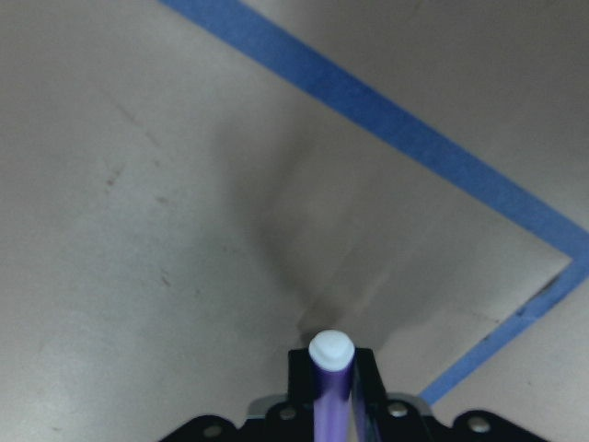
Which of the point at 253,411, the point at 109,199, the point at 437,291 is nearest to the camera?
the point at 109,199

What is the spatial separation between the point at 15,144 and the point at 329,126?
8.7 cm

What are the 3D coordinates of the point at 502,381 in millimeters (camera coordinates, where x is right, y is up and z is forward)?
(85, -66, 177)

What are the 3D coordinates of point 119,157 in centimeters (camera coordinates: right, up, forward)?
(-5.0, 1.9, 12.0)

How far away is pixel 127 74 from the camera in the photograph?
108mm

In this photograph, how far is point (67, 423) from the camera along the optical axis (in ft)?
0.605

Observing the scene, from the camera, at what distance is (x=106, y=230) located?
13.3cm

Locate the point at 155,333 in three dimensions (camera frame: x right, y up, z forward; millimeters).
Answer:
(-52, -41, 157)

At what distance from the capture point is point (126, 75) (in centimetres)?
10.8

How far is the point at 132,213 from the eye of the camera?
130mm

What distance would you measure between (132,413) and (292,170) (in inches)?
5.20

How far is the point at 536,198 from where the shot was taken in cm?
13.1

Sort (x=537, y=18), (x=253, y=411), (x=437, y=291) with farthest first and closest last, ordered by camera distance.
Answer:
1. (x=253, y=411)
2. (x=437, y=291)
3. (x=537, y=18)

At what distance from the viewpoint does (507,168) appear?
0.125 meters

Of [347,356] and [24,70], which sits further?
[347,356]

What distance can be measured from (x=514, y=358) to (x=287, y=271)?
0.333 feet

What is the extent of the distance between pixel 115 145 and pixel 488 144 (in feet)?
0.344

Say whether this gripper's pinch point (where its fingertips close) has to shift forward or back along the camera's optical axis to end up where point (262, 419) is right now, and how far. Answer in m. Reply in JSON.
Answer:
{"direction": "back", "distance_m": 0.048}

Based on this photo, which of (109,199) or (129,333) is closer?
(109,199)

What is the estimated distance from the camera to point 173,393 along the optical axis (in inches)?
6.91

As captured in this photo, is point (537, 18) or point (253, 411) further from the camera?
point (253, 411)

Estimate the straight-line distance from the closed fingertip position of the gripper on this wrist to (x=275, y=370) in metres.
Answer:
0.023

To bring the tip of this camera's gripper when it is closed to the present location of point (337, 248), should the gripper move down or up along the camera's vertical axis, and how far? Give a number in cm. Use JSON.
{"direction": "up", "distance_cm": 4.9}

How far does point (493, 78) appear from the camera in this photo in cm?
11.1

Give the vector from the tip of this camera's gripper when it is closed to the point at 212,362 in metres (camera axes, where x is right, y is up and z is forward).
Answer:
(-0.045, 0.003, 0.006)

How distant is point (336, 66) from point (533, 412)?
0.177m

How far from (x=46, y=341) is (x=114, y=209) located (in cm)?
6.7
